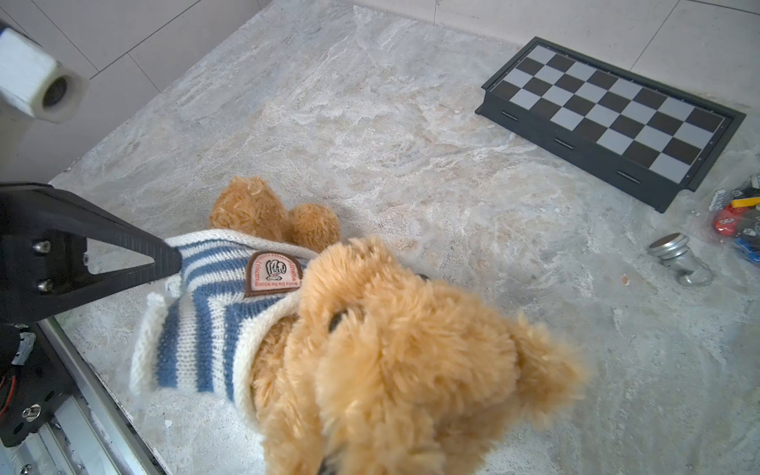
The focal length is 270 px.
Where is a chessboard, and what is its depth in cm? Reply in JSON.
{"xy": [639, 132], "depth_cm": 30.1}
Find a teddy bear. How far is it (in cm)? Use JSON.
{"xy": [381, 375], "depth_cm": 7.1}
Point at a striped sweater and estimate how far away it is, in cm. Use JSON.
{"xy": [202, 335], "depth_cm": 14.4}
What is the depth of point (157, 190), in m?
0.41
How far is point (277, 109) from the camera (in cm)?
45.2
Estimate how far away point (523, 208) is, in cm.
32.3
